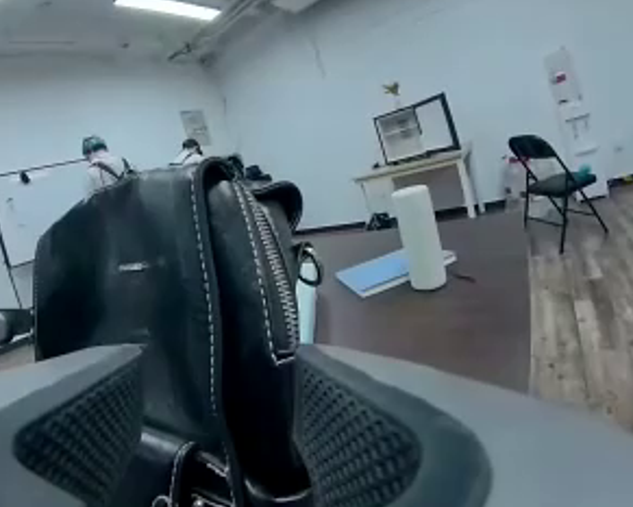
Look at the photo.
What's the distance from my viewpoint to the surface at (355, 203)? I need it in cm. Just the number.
419
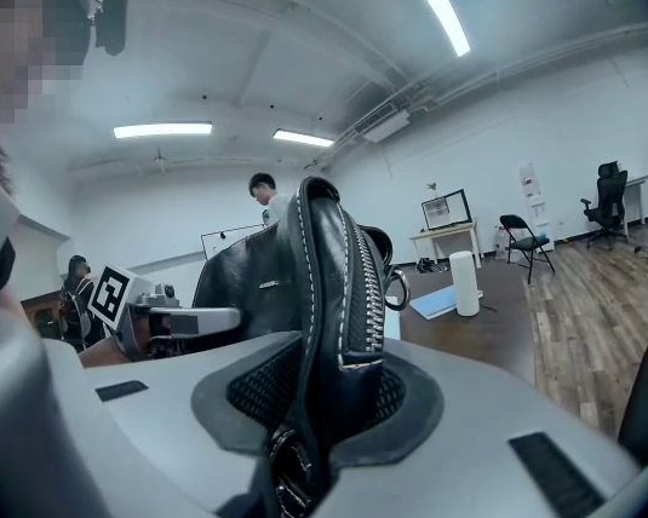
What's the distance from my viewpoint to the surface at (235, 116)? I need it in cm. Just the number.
221
